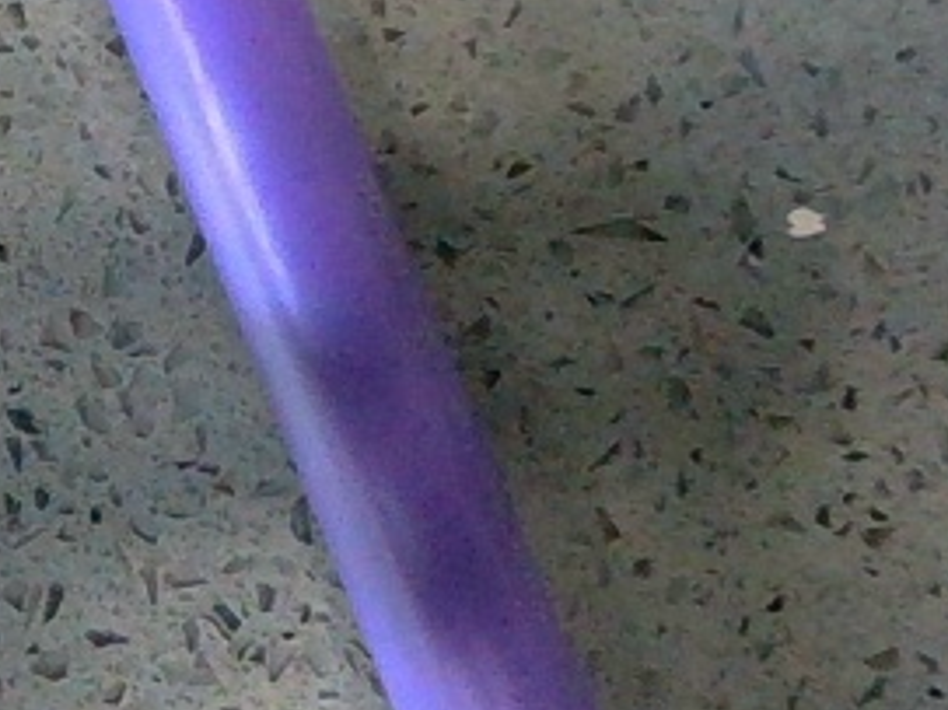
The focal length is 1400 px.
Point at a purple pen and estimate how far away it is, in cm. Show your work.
Position in the image: (477, 662)
Opposite edges: (302, 477), (470, 408)
Size in pixels = √((470 - 302)² + (477 - 408)²) = 182 px
Actual size ≈ 1.5 cm
Distance from the camera = focal length · actual size / size in pixels = 1400 · 1.5 / 182 = 11.5 cm
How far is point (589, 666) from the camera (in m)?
0.118
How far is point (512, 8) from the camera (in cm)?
12.7
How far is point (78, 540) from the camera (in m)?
0.117
